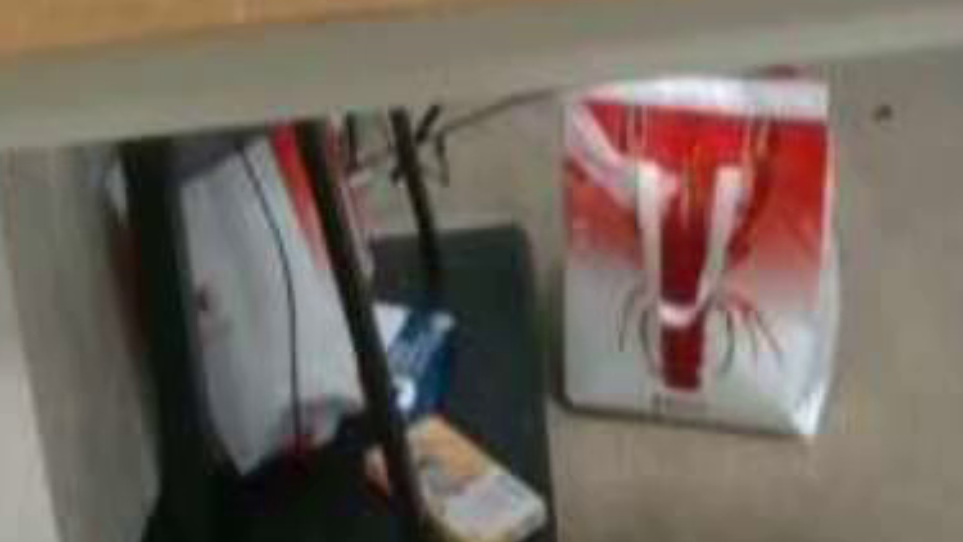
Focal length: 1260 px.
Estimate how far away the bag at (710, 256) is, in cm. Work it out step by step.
Physical size: about 28.9 cm
Opposite edges: (566, 256), (833, 256)
Size in the image = 833 - 566 = 267 px
Distance = focal length * physical size / size in the image = 1260 * 28.9 / 267 = 136.4 cm
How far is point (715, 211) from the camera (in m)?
1.369
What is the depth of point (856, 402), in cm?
140.8
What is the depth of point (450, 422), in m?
1.372
